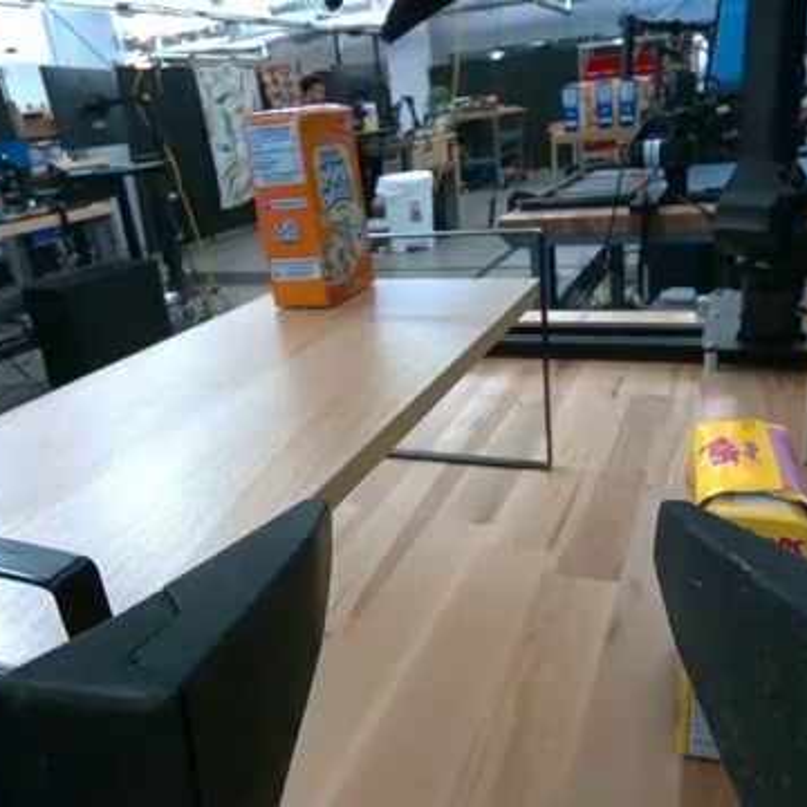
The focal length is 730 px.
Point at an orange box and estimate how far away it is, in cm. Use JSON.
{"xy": [301, 137], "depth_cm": 43.5}
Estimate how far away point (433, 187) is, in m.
5.554
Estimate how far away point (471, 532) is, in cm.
48.5
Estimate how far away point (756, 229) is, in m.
0.643
